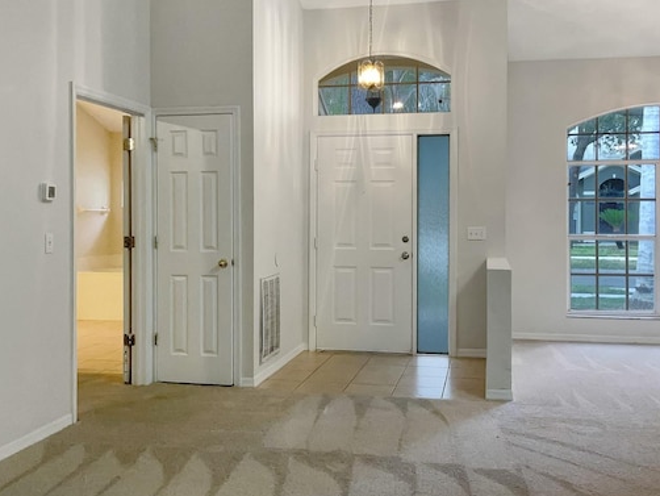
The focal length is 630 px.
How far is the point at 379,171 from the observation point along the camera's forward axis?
19.0 ft

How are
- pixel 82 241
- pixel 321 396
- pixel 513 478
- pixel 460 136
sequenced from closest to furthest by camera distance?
pixel 513 478
pixel 321 396
pixel 460 136
pixel 82 241

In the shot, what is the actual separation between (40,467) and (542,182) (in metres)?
5.32

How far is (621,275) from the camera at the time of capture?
6.56 m

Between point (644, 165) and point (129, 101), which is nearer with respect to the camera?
point (129, 101)

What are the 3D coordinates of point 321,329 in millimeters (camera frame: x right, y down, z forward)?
(-79, 768, 5910)

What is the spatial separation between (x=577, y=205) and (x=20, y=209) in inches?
212

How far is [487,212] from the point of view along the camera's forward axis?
555 centimetres

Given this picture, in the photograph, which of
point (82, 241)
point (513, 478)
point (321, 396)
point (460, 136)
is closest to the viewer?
point (513, 478)

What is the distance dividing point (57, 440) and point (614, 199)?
18.6 ft

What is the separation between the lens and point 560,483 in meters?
2.85

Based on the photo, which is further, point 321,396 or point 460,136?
point 460,136

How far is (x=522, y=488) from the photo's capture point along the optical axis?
9.18 feet

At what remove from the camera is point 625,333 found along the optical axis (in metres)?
6.41

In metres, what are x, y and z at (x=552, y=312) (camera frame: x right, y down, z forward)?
(2.36, 0.68, 6.56)

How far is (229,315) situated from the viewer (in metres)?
4.60

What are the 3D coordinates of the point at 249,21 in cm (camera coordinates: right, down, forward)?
(-58, -163, 452)

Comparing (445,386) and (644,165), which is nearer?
(445,386)

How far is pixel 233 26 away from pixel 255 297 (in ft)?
6.48

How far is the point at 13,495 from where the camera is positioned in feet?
9.19

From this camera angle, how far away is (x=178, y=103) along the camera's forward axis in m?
4.63

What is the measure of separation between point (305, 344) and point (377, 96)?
241cm

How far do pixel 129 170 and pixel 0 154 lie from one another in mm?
1426
